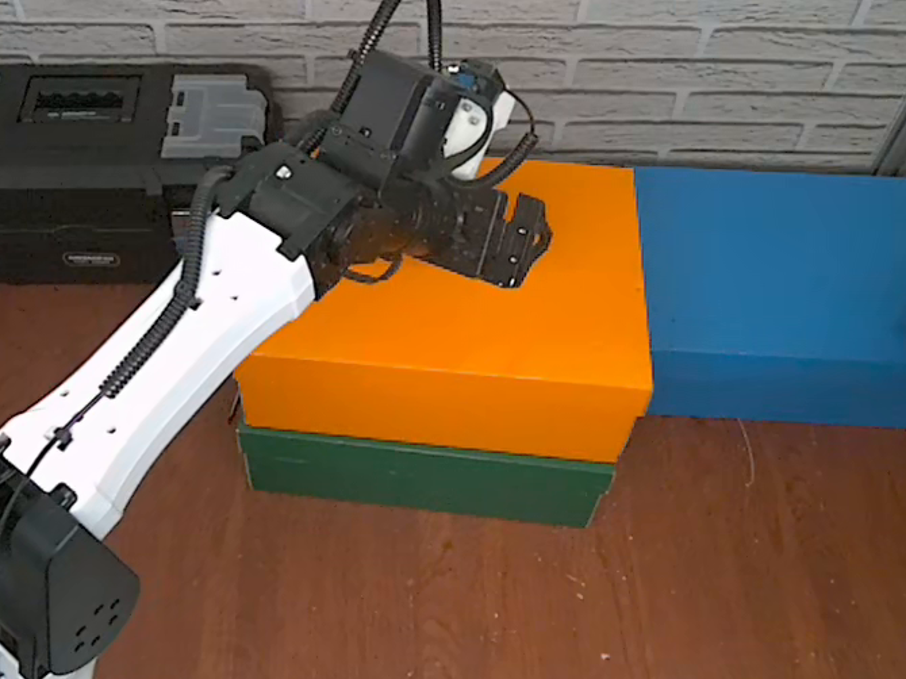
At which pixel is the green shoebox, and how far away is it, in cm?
(294, 463), 89.6 cm
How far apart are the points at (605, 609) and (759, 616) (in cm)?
13.8
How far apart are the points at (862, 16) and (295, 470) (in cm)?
80.3
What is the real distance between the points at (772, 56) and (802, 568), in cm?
57.5
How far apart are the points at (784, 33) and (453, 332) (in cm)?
61.4
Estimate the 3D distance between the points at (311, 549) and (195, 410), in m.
0.444
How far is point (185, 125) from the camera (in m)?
1.034
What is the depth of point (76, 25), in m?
1.105
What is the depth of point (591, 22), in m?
1.103
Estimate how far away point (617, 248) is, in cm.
84.3
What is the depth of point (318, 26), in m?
1.108
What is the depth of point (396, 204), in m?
0.625
